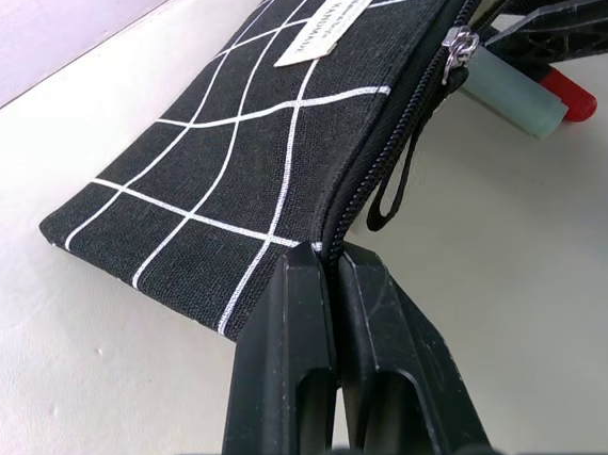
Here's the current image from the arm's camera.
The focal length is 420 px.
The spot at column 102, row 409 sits 14.4 cm from the camera.
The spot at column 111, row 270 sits 14.5 cm from the camera.
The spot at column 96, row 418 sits 14.2 cm from the camera.
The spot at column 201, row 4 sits 25.1 cm from the camera.
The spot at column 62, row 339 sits 15.4 cm from the camera.
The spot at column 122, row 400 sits 14.6 cm from the camera.
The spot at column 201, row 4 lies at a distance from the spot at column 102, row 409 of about 22.6 cm.
